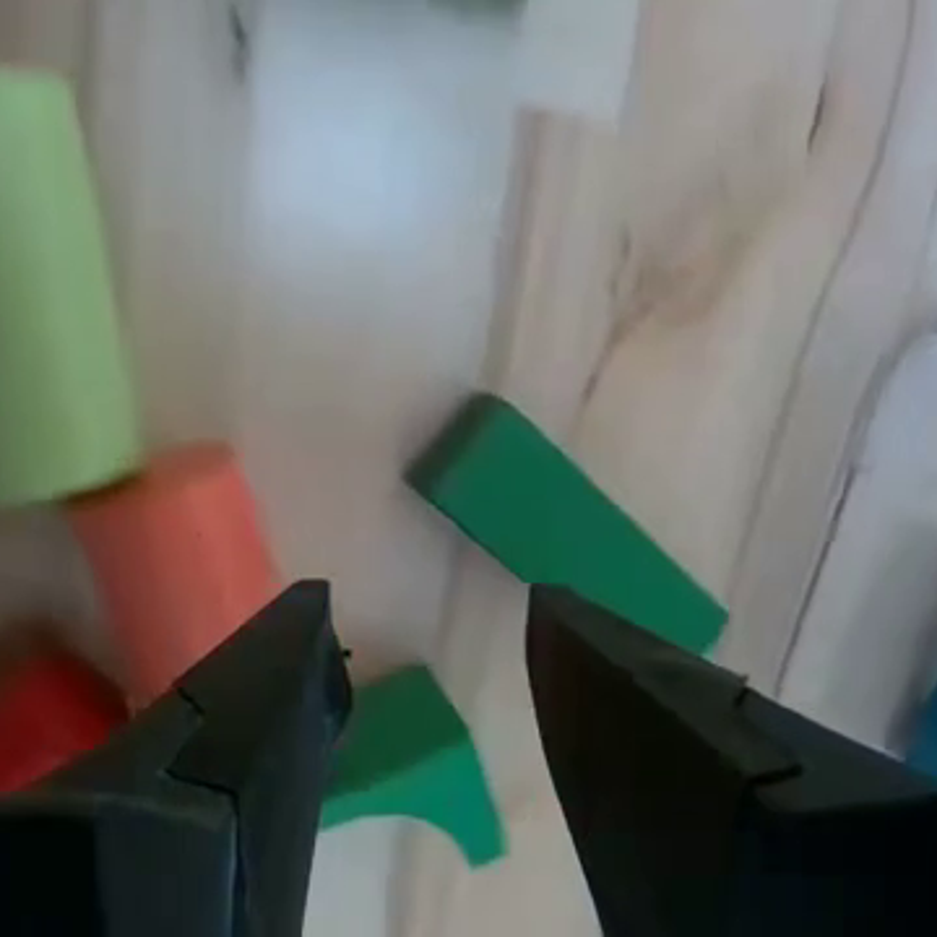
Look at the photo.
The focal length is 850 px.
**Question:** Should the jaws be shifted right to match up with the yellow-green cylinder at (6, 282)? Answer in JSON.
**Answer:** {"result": false}

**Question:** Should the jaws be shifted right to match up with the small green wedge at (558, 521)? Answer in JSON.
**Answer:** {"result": true}

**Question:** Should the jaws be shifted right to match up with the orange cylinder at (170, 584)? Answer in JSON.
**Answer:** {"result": false}

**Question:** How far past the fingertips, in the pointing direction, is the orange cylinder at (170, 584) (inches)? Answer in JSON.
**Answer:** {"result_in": 0.9}

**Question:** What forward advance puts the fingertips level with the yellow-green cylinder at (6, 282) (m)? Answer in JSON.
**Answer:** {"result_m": 0.023}

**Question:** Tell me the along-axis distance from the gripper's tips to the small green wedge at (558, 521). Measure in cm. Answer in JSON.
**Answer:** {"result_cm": 5.4}

